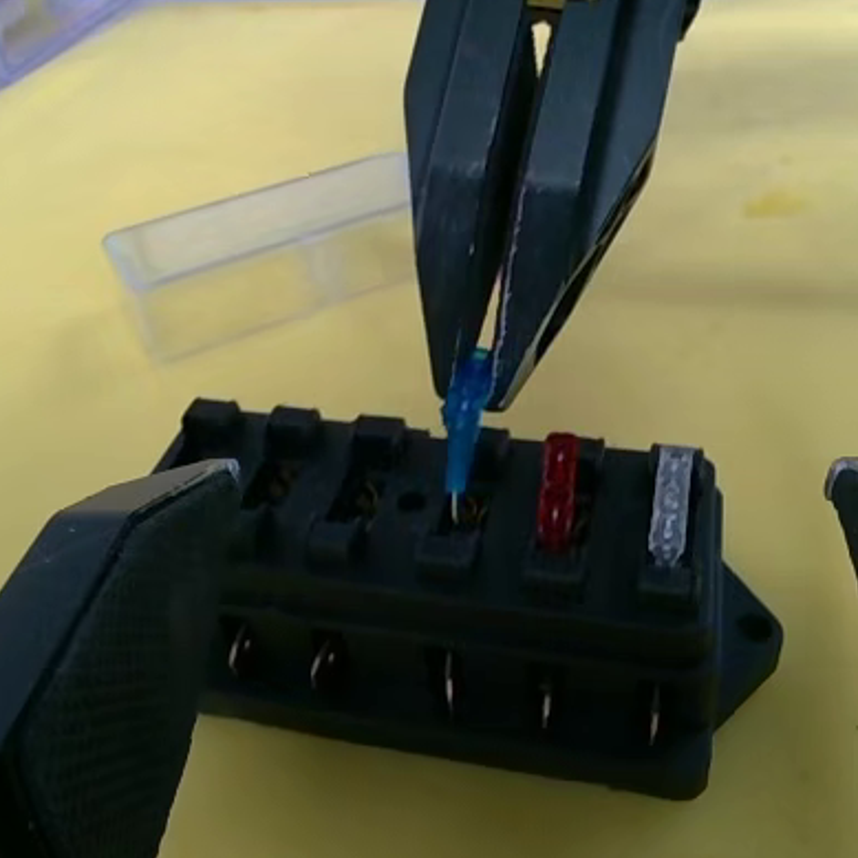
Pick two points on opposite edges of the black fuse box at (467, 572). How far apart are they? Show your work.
Real size ≈ 4.9 cm
Edge pixels: (446, 758), (483, 432)
Apparent size = √((483 − 446)² + (758 − 432)²) = 328 px
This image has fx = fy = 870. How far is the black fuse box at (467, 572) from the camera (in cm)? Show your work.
Depth = focal length × real size ÷ apparent size = 870 × 4.9 ÷ 328 = 13.0 cm
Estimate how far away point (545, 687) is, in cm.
12.1
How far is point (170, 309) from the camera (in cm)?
22.9
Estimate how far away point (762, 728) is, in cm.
12.8
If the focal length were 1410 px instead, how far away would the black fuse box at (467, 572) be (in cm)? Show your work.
Depth = focal length × real size ÷ apparent size = 1410 × 4.9 ÷ 328 = 21.1 cm
